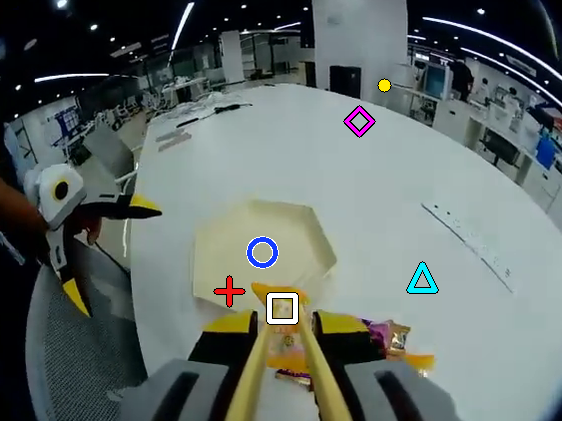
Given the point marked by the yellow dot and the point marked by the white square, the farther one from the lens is the point marked by the yellow dot.
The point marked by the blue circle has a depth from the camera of 12.6 in.
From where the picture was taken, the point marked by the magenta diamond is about 30.1 in away.
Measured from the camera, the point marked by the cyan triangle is 10.3 in away.
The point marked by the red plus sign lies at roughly 10.7 in from the camera.
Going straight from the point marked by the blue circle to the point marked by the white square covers 7.7 in.
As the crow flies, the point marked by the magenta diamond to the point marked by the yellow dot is 78.4 in.
